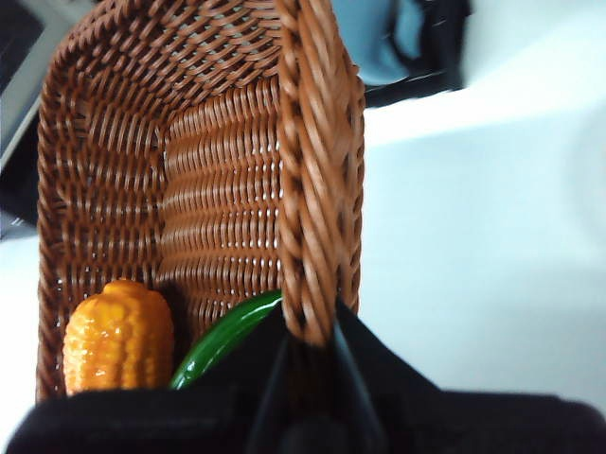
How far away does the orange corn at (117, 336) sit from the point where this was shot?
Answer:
The camera is 203 millimetres from the orange corn at (117, 336).
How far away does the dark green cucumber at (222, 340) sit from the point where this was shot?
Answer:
The camera is 171 millimetres from the dark green cucumber at (222, 340).
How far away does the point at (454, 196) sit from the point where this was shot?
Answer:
The camera is 378 millimetres from the point at (454, 196).
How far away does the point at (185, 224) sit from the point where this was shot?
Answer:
The camera is 246 millimetres from the point at (185, 224).
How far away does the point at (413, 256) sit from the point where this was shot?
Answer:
The camera is 370 millimetres from the point at (413, 256).
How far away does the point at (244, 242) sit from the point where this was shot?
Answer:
The camera is 213 millimetres from the point at (244, 242).
